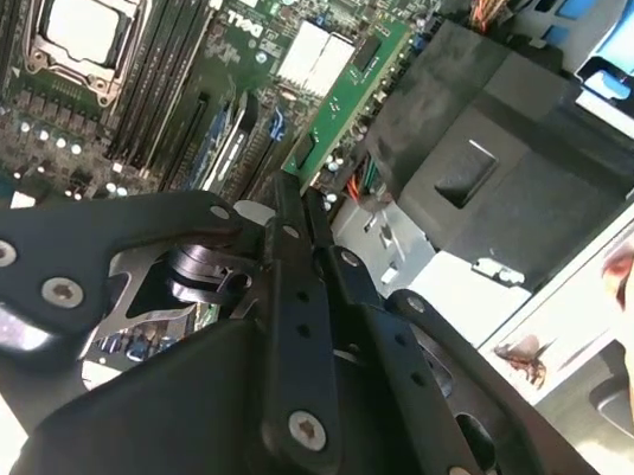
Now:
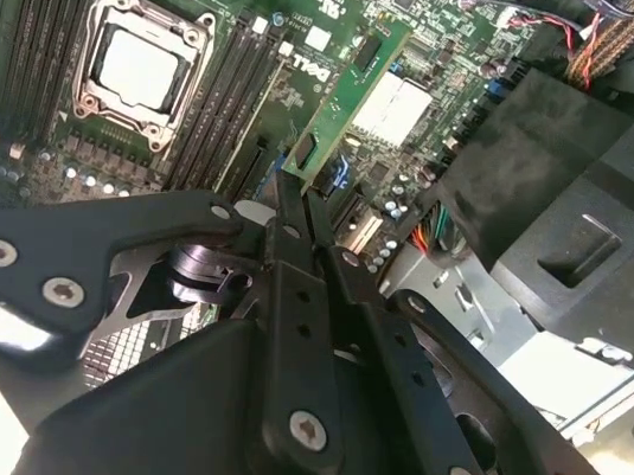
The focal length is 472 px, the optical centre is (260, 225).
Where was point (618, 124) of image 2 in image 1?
[500, 56]
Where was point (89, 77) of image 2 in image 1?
[37, 33]
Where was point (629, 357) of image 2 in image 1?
[522, 278]
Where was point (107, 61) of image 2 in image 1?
[52, 16]
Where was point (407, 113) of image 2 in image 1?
[334, 65]
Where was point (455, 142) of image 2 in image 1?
[384, 95]
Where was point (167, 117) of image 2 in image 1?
[112, 72]
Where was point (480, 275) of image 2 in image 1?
[397, 213]
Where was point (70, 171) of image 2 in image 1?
[24, 125]
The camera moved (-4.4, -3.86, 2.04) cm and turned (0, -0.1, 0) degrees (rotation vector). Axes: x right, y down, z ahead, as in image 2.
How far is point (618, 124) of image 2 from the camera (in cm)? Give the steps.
Match in image 1: (500, 56)
Lens distortion: small
With the camera's turn undone = (500, 56) rotated by (0, 0.1, 0) degrees = (501, 56)
Shift in x = 501 - 618 = -117 px
Pixels from centre = 501 - 260 = 241 px
Depth = (focal length * move right - pixels from centre * move ahead) / shift = (472 * (-4.4) - 241 * 2.04) / (-117) = (-2076.8 - 491.64) / (-117) = -2568.44 / (-117) = 22.0 cm
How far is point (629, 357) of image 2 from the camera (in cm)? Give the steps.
Match in image 1: (522, 278)
Lens distortion: too large to triangulate
Depth ≈ 23.9 cm
